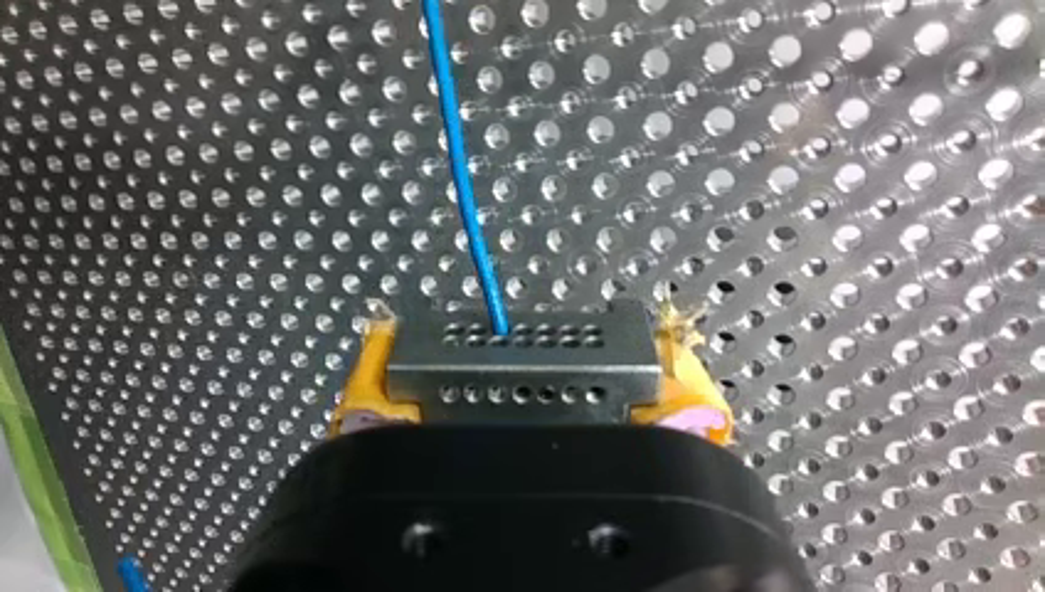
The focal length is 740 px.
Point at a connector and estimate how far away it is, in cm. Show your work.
Location: (518, 378)
Edges: (385, 378), (655, 358)
Span in pixels = √((655 - 385)² + (378 - 358)²) = 271 px
Physical span ≈ 4.3 cm
Distance = focal length × physical span / span in pixels = 740 × 4.3 / 271 = 11.7 cm
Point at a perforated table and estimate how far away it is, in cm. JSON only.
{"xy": [836, 196], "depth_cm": 24.3}
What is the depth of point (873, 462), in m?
0.278
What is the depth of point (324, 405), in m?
0.368
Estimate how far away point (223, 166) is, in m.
0.333
